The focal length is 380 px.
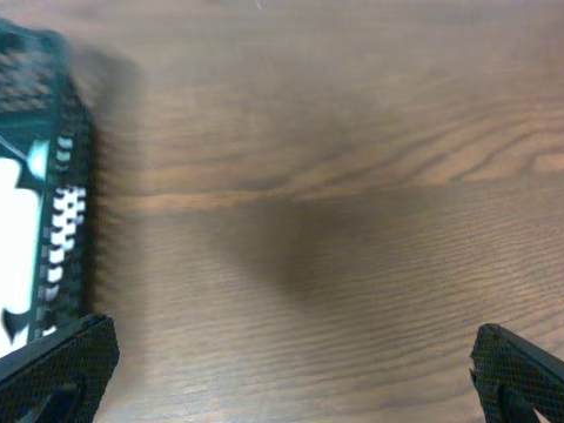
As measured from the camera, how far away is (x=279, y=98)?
36.7 centimetres

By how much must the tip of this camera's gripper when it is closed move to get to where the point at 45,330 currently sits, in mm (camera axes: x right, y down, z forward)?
(-136, 33, 123)

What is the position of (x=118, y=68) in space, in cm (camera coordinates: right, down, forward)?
(-16.1, -14.1, 37.7)

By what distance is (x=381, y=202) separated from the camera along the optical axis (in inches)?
12.81

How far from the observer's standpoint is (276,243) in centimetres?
30.9

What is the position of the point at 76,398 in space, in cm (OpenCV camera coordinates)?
(-4.5, 4.1, 8.4)

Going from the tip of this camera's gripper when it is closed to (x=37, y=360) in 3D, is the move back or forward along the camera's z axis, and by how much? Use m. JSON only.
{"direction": "back", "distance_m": 0.026}

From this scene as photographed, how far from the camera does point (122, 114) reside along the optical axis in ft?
1.167

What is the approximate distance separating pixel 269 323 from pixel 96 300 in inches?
5.14

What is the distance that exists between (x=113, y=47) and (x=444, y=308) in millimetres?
394

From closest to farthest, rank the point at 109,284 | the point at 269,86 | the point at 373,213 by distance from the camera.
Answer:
the point at 109,284, the point at 373,213, the point at 269,86

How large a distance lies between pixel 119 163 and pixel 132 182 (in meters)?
0.023

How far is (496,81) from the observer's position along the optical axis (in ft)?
1.256

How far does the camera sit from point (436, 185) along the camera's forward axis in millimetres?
333

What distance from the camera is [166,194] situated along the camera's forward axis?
324mm

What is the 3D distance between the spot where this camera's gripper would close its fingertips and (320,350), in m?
0.195

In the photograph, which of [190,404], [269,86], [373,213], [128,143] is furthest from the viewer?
[269,86]

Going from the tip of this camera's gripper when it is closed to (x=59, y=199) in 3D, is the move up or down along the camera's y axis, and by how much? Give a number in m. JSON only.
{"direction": "up", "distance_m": 0.043}

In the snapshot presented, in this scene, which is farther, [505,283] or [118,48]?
[118,48]

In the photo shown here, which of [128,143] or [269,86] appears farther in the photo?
[269,86]

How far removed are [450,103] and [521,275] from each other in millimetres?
174

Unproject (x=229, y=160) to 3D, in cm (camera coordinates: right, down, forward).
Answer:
(-4.6, -4.5, 33.9)

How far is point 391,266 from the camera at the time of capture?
0.303 m

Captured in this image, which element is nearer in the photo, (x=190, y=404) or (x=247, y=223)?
(x=190, y=404)

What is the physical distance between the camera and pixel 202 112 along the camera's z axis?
1.176 ft

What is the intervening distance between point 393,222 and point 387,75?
6.33 inches

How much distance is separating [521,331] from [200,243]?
25.7cm
